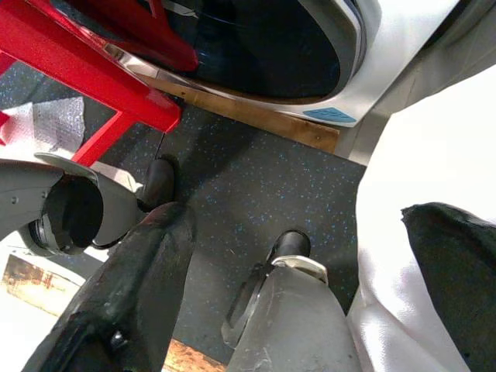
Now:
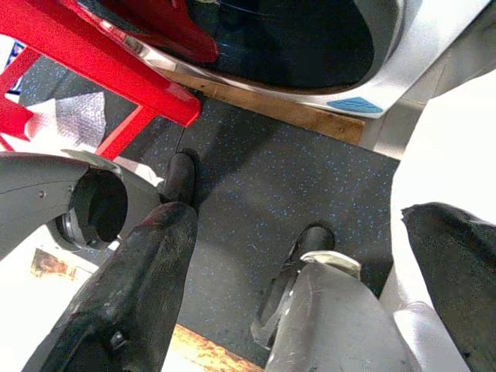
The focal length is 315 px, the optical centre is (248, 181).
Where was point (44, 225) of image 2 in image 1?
[16, 231]
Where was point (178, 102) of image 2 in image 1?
[158, 109]
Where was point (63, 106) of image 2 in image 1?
[41, 110]
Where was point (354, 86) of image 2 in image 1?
[326, 97]
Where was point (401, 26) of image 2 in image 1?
[363, 46]
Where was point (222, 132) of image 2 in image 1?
[201, 138]
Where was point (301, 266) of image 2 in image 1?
[269, 270]
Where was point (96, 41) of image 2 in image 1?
[74, 48]
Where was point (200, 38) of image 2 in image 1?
[180, 47]
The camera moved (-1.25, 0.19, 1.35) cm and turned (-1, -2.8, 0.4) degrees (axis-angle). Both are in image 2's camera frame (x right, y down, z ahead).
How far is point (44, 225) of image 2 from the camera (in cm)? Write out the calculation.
In image 1: (16, 231)
Lens distortion: small
With the camera's turn undone = (16, 231) rotated by (1, 2.8, -0.4) degrees = (40, 225)
Shift in x = 40 - 44 = -4 px, too small to triangulate
Depth by eye ~ 27.5 cm
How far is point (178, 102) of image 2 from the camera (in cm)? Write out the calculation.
In image 1: (158, 109)
Lens distortion: small
With the camera's turn undone = (158, 109) rotated by (1, 2.8, -0.4) degrees = (174, 105)
Shift in x = 174 - 178 = -4 px, too small to triangulate
Depth by eye ~ 61.3 cm
